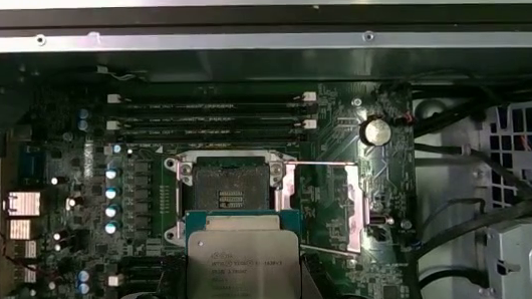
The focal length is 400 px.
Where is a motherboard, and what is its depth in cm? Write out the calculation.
Position in the image: (122, 157)
Edge pixels: (10, 195), (415, 199)
Apparent size = sqrt((415 - 10)^2 + (199 - 195)^2) = 405 px
Physical size: about 29.9 cm
Distance from the camera = focal length * physical size / apparent size = 400 * 29.9 / 405 = 29.5 cm
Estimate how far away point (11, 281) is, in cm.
28.7
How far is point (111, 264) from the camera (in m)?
0.303
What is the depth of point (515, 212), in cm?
23.4
